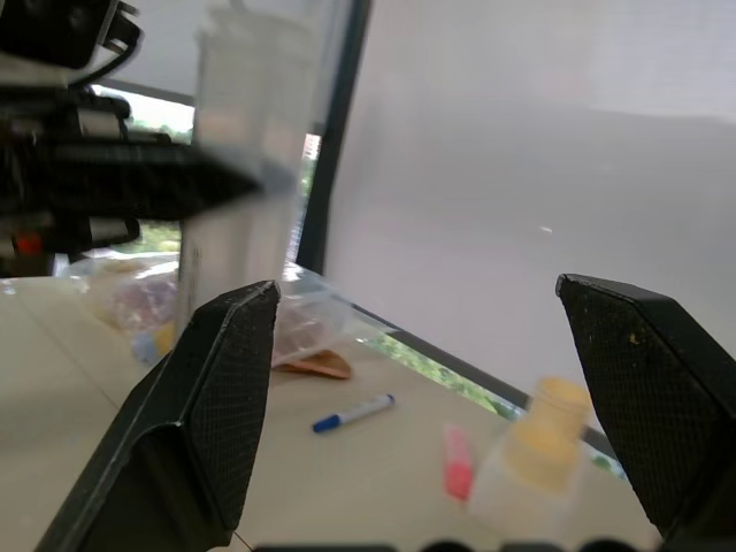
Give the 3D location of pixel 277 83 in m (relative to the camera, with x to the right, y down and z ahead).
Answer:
(-0.032, -0.071, 0.168)

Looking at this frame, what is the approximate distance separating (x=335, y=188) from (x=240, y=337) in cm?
84.8

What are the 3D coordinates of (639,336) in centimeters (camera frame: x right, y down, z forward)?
(4.5, 1.0, 7.3)

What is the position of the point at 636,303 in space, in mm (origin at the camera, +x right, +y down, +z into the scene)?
(47, 5, 77)

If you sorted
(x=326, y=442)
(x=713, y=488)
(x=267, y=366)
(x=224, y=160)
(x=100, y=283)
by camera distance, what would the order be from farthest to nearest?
(x=100, y=283)
(x=326, y=442)
(x=224, y=160)
(x=267, y=366)
(x=713, y=488)

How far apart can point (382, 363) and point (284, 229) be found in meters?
0.522

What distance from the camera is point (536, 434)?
0.395 metres

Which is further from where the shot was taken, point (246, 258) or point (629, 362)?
point (246, 258)

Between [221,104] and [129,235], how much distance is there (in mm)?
61

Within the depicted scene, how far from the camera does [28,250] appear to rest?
168 millimetres

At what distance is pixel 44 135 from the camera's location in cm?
15.7

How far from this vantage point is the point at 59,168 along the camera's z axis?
0.153m

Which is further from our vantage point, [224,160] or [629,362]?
[224,160]

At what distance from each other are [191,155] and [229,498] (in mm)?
121

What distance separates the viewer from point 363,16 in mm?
862

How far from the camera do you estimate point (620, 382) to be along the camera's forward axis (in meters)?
0.078

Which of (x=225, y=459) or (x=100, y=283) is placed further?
(x=100, y=283)

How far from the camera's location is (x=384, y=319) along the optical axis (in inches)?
33.00

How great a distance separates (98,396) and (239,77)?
1.304 ft

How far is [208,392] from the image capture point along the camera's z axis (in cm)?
6.6

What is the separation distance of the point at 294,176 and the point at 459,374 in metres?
0.628

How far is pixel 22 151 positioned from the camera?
0.154 metres

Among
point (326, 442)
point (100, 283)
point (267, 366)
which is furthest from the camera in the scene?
point (100, 283)
